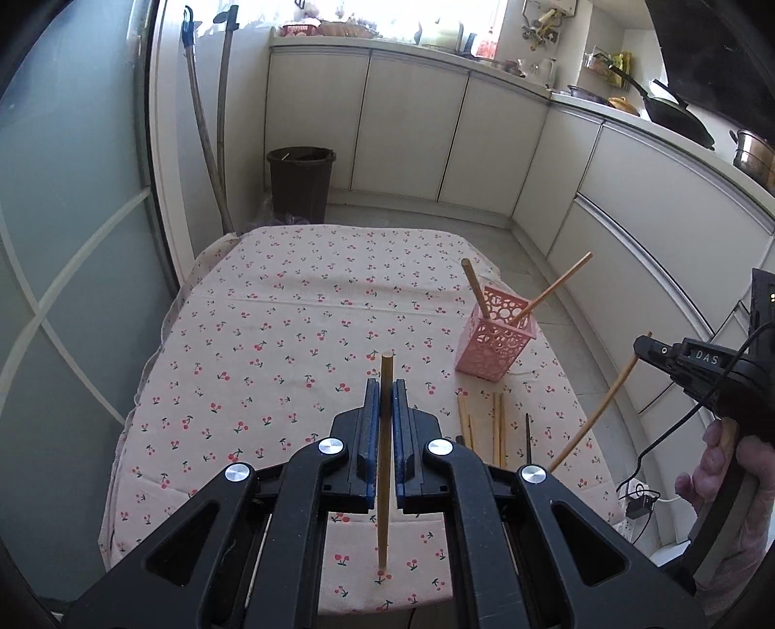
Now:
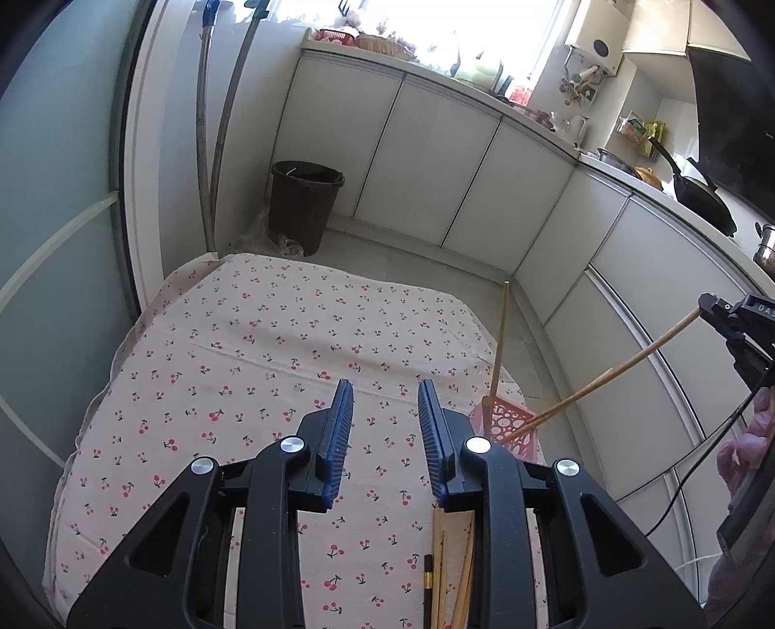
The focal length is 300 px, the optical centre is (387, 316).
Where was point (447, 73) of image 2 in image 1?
[411, 42]
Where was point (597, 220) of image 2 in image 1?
[577, 151]
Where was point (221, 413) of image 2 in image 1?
[264, 343]
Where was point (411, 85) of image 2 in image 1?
[379, 59]
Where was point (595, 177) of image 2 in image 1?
[568, 112]
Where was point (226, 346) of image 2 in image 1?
[261, 295]
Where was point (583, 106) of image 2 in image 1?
[548, 49]
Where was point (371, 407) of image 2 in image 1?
[390, 321]
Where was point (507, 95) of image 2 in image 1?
[473, 51]
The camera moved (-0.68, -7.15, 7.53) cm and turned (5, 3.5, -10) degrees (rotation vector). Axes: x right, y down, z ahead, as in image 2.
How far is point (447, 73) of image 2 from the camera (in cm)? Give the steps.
Same point in image 1: (411, 42)
Lens distortion: too large to triangulate
Depth ≈ 118.7 cm
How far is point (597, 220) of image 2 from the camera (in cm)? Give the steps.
Same point in image 1: (577, 151)
Lens distortion: too large to triangulate
Depth ≈ 84.7 cm
